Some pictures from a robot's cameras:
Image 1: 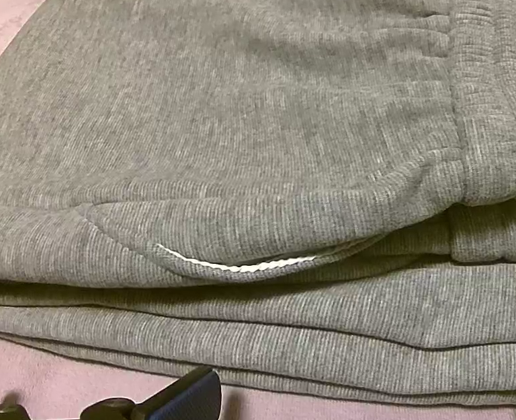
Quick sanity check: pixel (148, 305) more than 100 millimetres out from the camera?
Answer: yes
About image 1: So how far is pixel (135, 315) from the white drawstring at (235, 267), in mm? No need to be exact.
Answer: 50
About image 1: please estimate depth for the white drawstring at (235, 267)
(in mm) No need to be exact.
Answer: 159
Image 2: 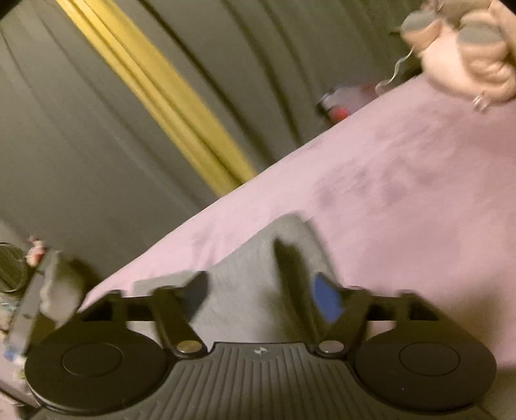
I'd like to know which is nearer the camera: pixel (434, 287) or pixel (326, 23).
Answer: pixel (434, 287)
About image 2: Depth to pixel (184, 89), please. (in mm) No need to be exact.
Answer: 976
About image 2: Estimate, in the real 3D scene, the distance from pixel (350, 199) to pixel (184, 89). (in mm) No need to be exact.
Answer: 1010
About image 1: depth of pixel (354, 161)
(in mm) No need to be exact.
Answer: 186
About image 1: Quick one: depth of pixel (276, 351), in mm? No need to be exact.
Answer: 165
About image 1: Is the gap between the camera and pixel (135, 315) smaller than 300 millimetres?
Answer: yes
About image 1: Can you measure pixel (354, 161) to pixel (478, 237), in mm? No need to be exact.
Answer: 55
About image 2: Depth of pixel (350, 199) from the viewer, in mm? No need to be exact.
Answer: 318
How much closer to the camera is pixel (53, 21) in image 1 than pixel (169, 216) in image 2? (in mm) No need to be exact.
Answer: 1082
